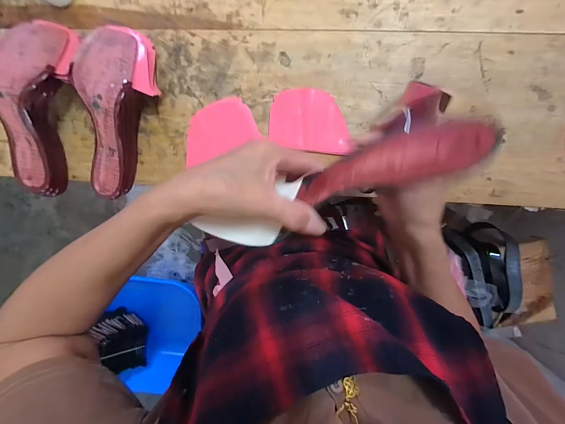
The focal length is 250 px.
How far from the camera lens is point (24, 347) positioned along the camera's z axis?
204mm

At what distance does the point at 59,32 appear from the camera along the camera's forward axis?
37.0 centimetres

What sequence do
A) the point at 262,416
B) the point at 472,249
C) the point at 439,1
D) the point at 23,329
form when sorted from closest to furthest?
the point at 262,416
the point at 23,329
the point at 439,1
the point at 472,249

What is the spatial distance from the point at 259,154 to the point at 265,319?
0.142m

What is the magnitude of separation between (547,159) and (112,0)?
0.698 m

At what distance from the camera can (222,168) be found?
0.201 metres

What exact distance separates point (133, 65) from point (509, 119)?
1.786 feet

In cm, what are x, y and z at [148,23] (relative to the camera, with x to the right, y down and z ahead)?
(-20.8, -29.2, 39.1)

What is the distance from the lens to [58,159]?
406 mm

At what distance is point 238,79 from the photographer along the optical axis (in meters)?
0.388

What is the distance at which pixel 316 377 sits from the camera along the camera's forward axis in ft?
0.657

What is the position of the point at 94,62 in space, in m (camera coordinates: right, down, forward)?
(-0.260, -0.207, 0.350)

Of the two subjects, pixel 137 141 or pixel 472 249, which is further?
pixel 472 249

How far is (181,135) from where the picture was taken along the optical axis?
40.4 cm

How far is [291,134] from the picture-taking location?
15.01 inches

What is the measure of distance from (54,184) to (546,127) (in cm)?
75.4

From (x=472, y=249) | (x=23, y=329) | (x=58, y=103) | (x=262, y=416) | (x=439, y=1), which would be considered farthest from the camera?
(x=472, y=249)

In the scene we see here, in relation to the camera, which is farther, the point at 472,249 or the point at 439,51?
the point at 472,249

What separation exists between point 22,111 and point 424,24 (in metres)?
0.579

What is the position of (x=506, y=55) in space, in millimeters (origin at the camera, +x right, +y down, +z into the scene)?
(318, -222, 358)

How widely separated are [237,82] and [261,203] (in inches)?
10.79

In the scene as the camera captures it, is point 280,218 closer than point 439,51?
Yes

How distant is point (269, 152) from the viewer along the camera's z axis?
0.213 meters
